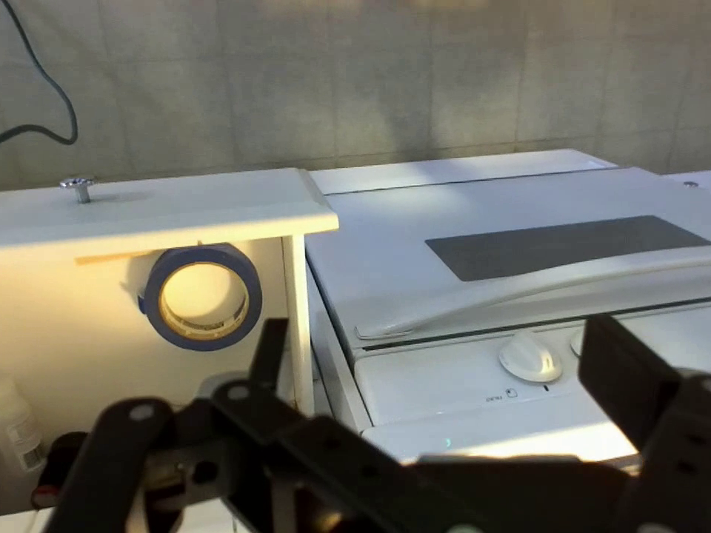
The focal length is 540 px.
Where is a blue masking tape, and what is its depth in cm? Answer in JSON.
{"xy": [204, 337], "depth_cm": 52.0}
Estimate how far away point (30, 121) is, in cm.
111.5
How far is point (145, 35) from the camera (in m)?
1.091
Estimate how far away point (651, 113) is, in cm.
139.2
